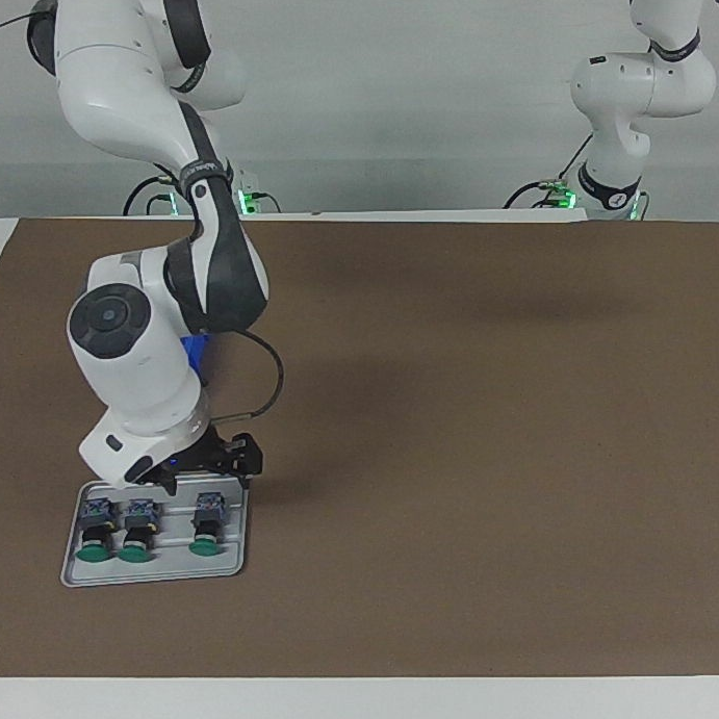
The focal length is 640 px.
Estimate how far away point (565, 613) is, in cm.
82.8
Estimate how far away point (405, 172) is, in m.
1.938
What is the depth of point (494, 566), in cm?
86.2
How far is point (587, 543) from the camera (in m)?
0.881
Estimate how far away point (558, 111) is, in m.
1.785
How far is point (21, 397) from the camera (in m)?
0.998
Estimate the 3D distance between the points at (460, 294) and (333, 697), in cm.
65.9
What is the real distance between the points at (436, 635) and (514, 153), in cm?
146.5
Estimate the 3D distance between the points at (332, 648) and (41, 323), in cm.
72.6
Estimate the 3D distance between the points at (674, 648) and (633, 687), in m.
0.075
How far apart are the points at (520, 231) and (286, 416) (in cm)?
57.8
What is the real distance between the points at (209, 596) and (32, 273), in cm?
69.0
